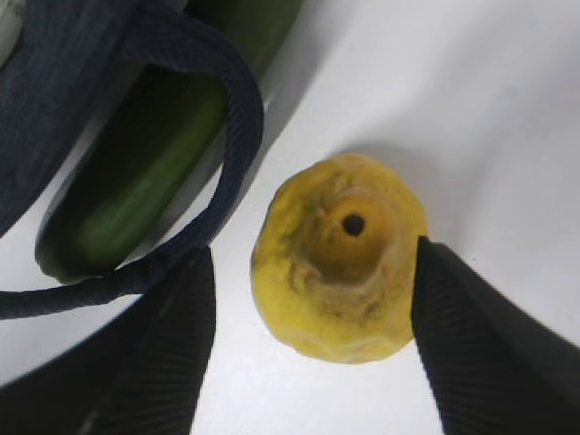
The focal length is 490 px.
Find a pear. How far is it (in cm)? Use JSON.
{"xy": [338, 256], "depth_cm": 15.2}
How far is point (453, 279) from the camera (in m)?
0.098
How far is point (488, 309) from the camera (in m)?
0.088
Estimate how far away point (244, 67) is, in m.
0.178
